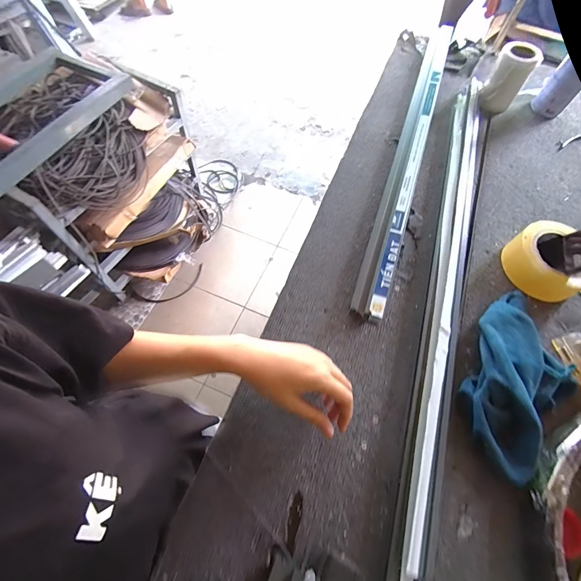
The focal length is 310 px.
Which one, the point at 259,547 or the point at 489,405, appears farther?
the point at 489,405

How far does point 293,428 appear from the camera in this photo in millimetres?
387

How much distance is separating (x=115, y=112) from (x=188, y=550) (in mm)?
1224

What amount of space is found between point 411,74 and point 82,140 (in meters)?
0.98

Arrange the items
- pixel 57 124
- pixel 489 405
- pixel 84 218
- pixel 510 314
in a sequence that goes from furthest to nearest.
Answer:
pixel 84 218 → pixel 57 124 → pixel 510 314 → pixel 489 405

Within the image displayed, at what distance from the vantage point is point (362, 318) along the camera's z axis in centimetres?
45.3

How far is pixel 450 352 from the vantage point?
41.1 cm

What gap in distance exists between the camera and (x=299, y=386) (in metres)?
0.34

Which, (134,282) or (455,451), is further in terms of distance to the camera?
(134,282)

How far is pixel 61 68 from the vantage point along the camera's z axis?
100.1 cm

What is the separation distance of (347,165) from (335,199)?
0.10 metres

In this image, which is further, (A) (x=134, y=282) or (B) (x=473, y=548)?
(A) (x=134, y=282)

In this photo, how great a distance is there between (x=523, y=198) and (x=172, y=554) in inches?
29.70

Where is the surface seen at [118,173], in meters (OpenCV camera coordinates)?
(-0.575, -0.391, 1.036)

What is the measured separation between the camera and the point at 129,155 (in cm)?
104.5

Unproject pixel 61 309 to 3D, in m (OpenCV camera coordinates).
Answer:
(-0.203, 0.017, 0.276)

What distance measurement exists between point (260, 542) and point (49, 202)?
3.562 feet

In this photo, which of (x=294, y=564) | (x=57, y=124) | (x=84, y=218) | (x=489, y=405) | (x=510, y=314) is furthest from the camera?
(x=84, y=218)

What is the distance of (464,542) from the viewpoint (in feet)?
1.13

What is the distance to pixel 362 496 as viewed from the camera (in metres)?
0.36

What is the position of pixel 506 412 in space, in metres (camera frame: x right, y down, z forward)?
(0.262, 0.148, 0.376)

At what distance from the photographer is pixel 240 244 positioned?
1740 millimetres

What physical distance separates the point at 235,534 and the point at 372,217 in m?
0.48
